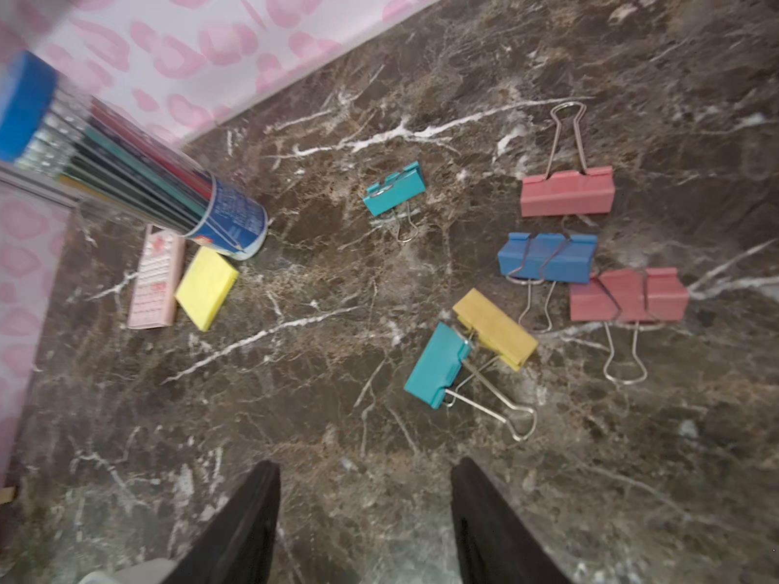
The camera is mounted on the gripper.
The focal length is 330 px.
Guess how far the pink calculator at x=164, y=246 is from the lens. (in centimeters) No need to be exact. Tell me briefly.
Maybe 43 centimetres.
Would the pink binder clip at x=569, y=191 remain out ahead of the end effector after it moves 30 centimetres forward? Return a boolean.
false
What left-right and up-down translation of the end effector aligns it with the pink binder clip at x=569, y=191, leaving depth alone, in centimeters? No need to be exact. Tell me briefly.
Go 13 centimetres right and 5 centimetres up.
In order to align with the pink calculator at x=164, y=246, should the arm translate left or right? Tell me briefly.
Should be left.
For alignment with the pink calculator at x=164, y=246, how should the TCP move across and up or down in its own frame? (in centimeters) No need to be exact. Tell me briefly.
Shift 26 centimetres left and 5 centimetres down.
